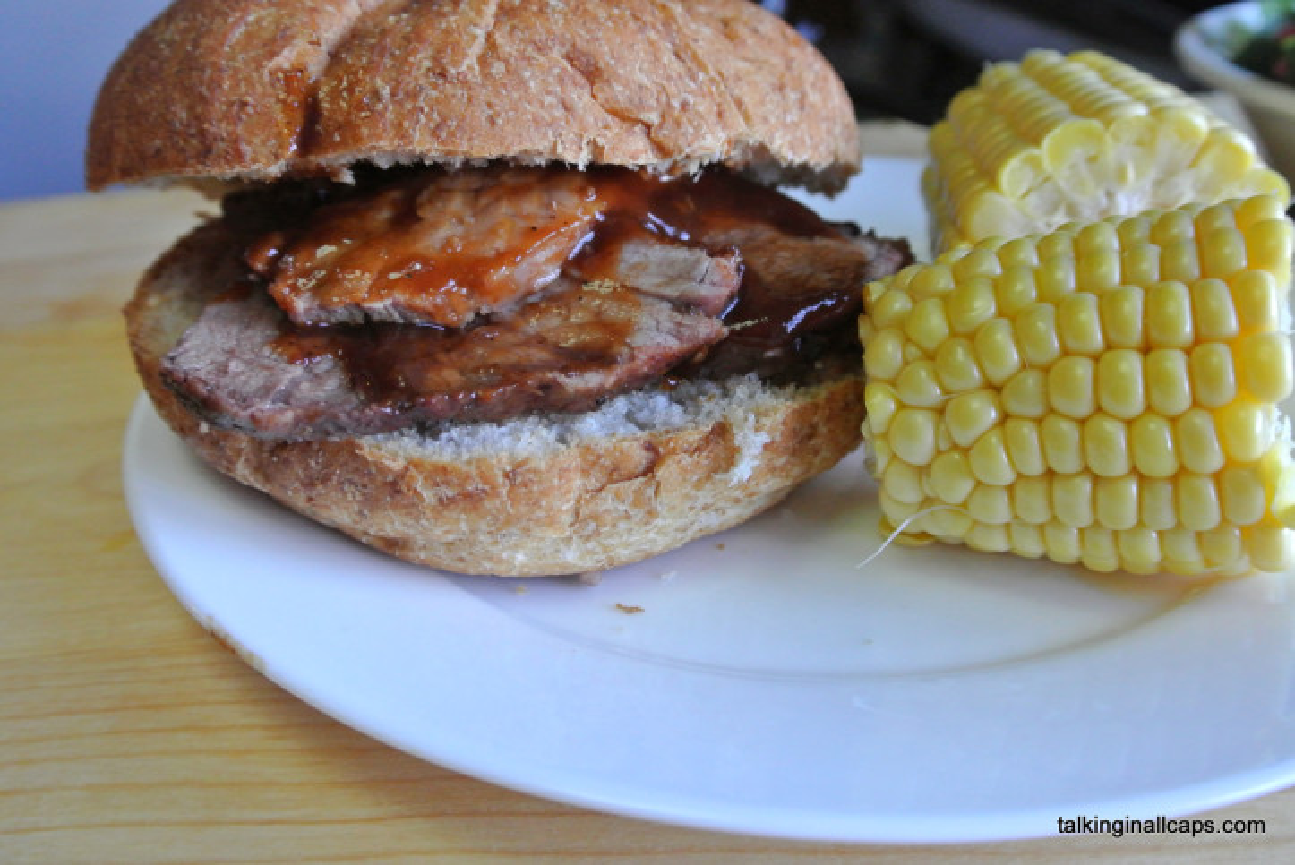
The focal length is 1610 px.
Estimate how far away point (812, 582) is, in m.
0.248
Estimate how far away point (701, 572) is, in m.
0.251
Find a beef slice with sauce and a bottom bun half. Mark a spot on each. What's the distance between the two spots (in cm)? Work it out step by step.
Beef slice with sauce: pixel (427, 362), depth ≈ 23.6 cm
Bottom bun half: pixel (523, 459), depth ≈ 23.2 cm
Gap in the image plane ≈ 2.0 cm
Depth gap = 23.6 − 23.2 = 0.4 cm
Distance = √(gap in the image plane² + depth gap²) = √(2.0² + 0.4²) = 2.0 cm
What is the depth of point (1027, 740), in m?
0.207
